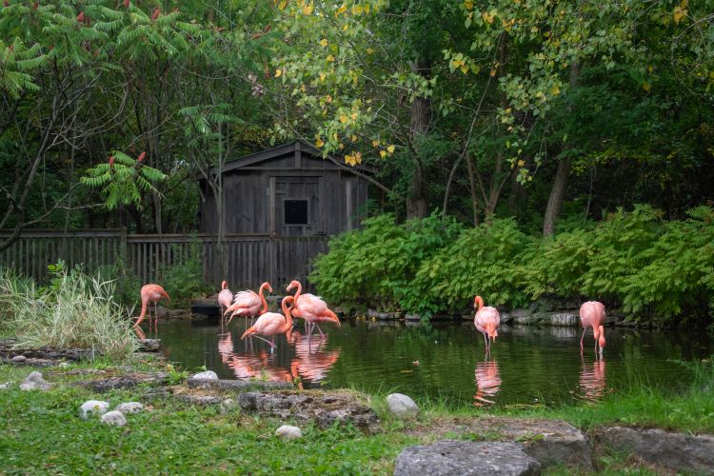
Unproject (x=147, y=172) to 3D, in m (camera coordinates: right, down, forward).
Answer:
(-3.75, -1.16, 15.08)

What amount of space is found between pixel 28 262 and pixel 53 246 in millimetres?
702

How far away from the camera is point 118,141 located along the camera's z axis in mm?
26547

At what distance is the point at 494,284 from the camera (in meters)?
17.2

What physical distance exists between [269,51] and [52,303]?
10.8 m

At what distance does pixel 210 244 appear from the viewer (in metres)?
22.1

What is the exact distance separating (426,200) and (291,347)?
28.6 ft

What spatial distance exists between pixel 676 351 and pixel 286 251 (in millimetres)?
12085

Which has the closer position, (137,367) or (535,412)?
(535,412)

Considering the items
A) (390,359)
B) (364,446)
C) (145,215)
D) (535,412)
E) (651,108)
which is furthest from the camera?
(145,215)

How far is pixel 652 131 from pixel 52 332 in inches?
504

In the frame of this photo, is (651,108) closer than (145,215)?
Yes

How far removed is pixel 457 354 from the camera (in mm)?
12422

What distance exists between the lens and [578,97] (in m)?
16.8

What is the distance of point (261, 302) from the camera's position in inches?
628

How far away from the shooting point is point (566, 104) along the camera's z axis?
17641mm

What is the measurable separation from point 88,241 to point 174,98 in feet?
17.0

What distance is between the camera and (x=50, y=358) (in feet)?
33.3

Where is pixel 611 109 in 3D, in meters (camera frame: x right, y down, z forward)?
(5.13, -2.58, 17.02)

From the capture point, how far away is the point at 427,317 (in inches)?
711

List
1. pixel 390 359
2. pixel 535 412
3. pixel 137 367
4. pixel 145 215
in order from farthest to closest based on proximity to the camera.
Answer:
pixel 145 215 > pixel 390 359 > pixel 137 367 > pixel 535 412

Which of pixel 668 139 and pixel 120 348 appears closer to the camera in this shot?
pixel 120 348

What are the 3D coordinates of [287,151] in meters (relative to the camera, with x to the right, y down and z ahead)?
(-2.03, -2.50, 24.45)
